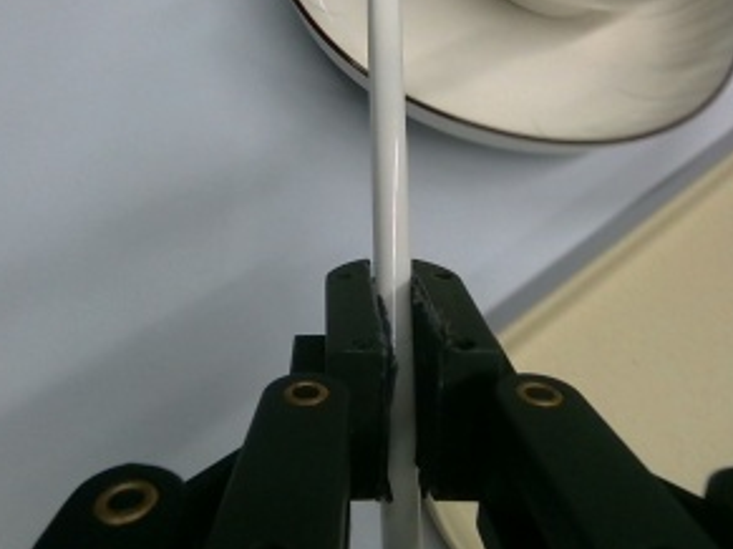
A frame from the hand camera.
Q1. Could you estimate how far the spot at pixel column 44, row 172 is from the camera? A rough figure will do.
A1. Around 0.17 metres.

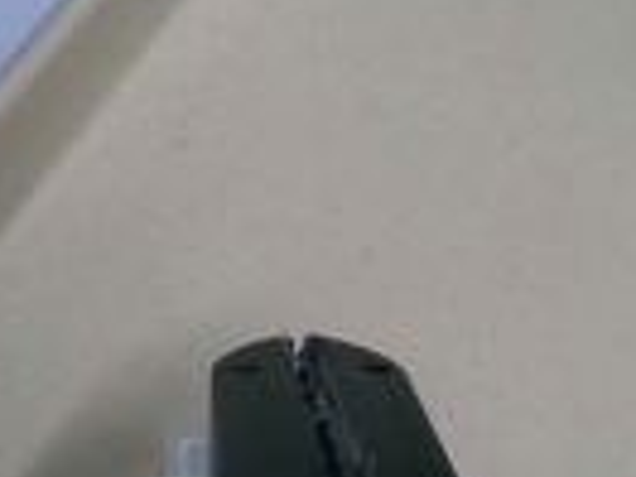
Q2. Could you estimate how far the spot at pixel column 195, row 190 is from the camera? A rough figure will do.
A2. Around 0.14 metres.

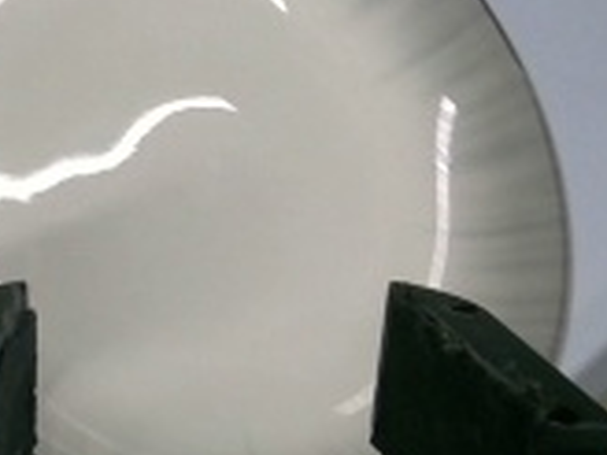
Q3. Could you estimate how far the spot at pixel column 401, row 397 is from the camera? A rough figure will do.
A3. Around 0.10 metres.

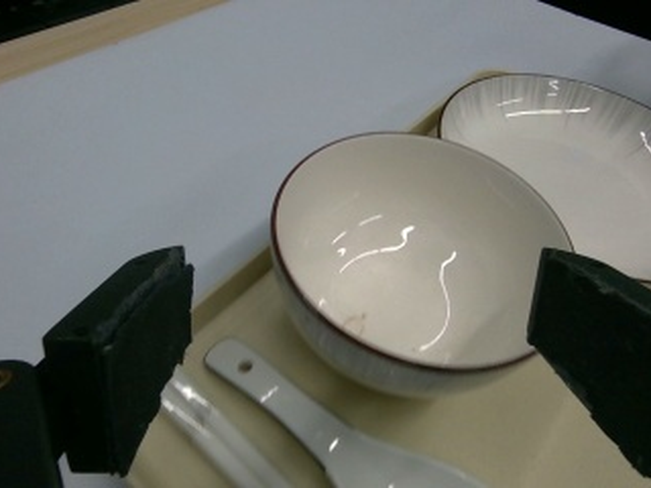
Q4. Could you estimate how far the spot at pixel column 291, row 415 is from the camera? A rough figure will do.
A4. Around 0.18 metres.

